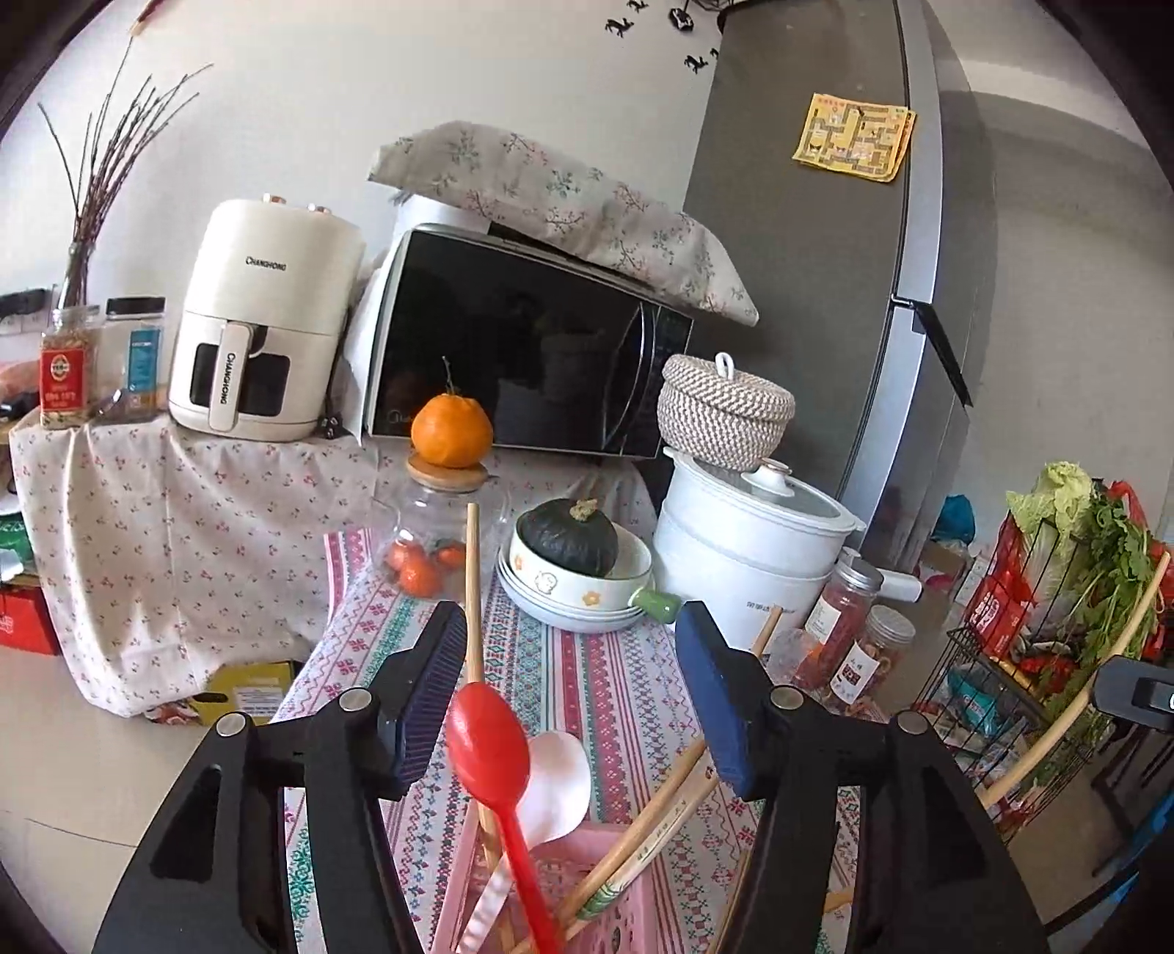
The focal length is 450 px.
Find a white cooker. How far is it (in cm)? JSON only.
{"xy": [743, 544], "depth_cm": 42.2}
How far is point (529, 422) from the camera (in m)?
0.603
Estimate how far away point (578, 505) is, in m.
0.457
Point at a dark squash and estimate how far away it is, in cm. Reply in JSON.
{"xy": [564, 531], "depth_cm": 44.0}
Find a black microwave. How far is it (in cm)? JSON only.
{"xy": [560, 346], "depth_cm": 57.7}
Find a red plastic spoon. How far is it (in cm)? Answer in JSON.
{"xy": [483, 730], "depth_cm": 10.9}
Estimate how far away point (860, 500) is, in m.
0.612
